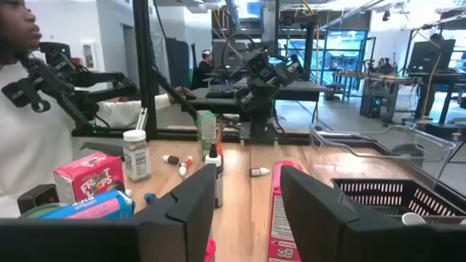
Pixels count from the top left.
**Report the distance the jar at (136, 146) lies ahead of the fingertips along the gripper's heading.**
About 0.356 metres.

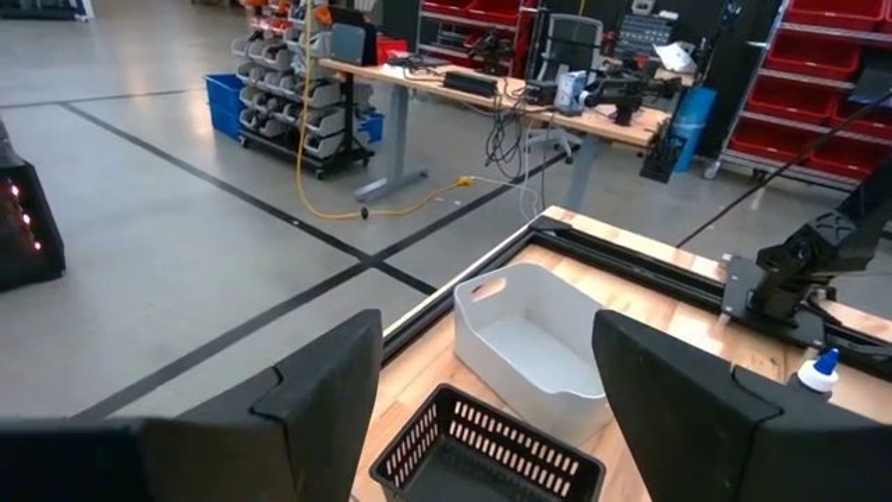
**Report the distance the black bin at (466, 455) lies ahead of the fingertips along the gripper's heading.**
About 0.227 metres.

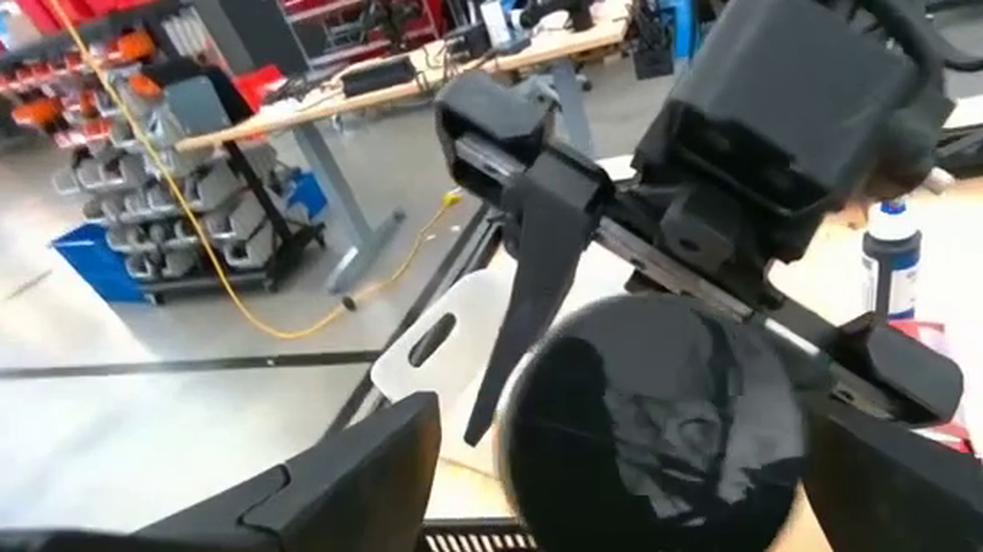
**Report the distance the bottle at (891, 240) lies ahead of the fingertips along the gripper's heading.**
About 0.263 metres.

